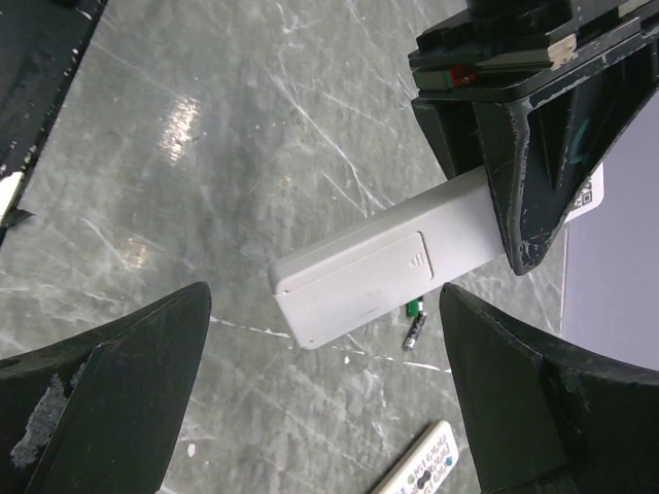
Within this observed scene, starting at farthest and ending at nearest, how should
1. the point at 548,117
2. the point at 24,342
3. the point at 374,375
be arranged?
the point at 374,375
the point at 24,342
the point at 548,117

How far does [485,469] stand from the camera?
10.5 cm

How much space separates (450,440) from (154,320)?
384mm

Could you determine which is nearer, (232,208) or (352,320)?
(352,320)

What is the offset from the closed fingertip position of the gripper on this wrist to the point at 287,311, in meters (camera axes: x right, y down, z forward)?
(-0.013, 0.007, 0.004)

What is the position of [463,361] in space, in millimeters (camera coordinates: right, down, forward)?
(38, 35, 122)

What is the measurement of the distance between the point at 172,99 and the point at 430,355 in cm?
34.1

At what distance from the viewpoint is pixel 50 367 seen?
0.244ft

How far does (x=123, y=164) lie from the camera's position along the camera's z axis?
25.1 cm

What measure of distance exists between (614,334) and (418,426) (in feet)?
1.341

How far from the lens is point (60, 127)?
0.756 ft

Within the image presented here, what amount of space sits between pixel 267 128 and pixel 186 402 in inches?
9.37

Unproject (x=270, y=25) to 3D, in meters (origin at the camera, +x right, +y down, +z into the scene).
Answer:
(-0.055, -0.180, 0.329)

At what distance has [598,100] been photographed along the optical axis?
148mm

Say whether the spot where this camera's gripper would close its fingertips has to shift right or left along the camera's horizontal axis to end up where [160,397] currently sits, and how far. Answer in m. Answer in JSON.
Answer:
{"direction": "left", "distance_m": 0.043}

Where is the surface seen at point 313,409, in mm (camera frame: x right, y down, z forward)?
(-19, 134, 329)

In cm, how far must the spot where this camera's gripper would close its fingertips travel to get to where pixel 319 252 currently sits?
1.7

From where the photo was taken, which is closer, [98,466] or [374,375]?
[98,466]

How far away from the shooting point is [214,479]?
0.272 meters

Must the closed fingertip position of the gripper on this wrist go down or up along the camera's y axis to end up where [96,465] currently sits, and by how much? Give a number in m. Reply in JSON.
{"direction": "down", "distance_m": 0.027}

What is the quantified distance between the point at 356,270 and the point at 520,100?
3.11 inches

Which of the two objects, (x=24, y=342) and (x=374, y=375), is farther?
(x=374, y=375)

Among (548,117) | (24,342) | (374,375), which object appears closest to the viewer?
(548,117)

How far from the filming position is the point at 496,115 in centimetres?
13.0

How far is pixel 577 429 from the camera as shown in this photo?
6.5cm

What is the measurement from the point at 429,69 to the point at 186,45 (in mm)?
202

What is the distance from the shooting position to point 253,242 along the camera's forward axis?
0.305 m
